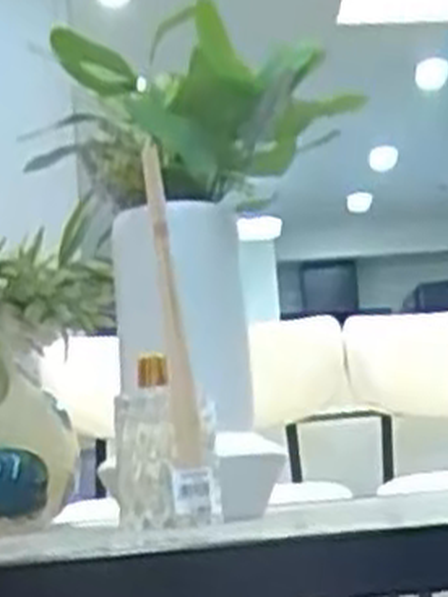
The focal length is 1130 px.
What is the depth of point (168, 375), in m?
0.626
